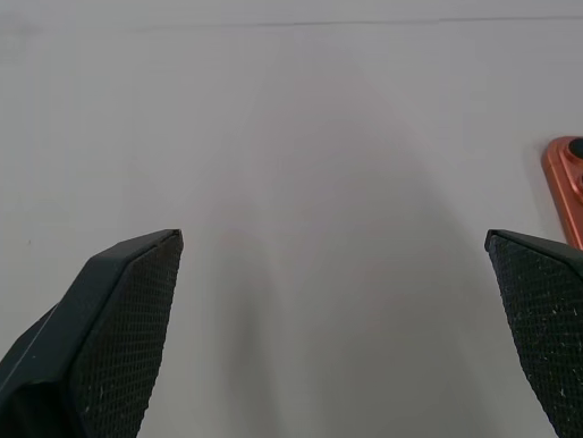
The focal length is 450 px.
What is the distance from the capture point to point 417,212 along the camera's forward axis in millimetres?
187

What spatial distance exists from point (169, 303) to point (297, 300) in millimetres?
74

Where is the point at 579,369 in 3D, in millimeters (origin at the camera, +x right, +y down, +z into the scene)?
(45, 24, 70)

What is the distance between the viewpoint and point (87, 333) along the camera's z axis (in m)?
0.062

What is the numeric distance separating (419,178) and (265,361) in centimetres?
10.4

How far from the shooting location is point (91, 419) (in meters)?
0.061

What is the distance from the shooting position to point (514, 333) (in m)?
0.091

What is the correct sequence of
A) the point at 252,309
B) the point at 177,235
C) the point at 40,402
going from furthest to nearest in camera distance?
the point at 252,309 > the point at 177,235 > the point at 40,402

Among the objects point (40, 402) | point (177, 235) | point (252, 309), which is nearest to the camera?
point (40, 402)

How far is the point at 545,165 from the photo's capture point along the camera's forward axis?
0.662 feet

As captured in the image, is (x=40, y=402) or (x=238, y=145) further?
(x=238, y=145)

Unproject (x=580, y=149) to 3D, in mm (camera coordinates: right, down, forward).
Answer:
(128, -31, 194)

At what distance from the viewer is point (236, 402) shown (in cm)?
14.2

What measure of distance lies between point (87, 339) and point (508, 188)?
7.40 inches

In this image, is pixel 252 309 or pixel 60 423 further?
pixel 252 309

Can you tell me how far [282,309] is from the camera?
160 millimetres

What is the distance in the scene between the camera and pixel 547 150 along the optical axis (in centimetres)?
20.1

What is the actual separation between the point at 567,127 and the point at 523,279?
0.170 m

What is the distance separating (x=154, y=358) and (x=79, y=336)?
2.5 cm

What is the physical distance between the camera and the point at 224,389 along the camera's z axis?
0.144m

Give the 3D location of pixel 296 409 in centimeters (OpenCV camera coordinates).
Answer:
(0.2, 5.9, 14.1)

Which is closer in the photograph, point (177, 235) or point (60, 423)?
point (60, 423)

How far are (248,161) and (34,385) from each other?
154mm
